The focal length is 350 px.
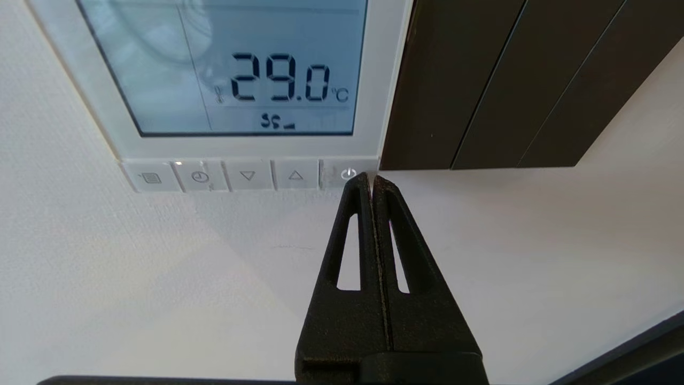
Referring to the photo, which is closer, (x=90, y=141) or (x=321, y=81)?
(x=321, y=81)

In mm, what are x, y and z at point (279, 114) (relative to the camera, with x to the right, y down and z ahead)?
(-17, -23, 95)

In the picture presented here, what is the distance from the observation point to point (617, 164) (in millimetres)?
156

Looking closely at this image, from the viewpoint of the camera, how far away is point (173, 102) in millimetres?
88

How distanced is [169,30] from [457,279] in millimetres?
198

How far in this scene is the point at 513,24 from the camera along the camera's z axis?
0.298 ft

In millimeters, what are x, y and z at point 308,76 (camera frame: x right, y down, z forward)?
(-9, -31, 89)

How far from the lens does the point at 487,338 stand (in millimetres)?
300

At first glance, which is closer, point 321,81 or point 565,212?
point 321,81

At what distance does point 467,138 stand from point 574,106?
0.118 feet

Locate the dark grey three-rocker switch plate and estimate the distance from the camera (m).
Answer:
(497, 81), 0.104 m

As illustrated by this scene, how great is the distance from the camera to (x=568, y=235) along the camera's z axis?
0.20 m

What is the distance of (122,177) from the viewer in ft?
0.43

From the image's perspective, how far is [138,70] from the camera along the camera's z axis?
0.08 metres

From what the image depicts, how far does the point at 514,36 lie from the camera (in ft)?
0.31

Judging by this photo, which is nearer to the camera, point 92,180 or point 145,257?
point 92,180

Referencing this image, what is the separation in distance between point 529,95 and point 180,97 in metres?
0.10

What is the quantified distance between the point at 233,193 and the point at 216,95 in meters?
0.06
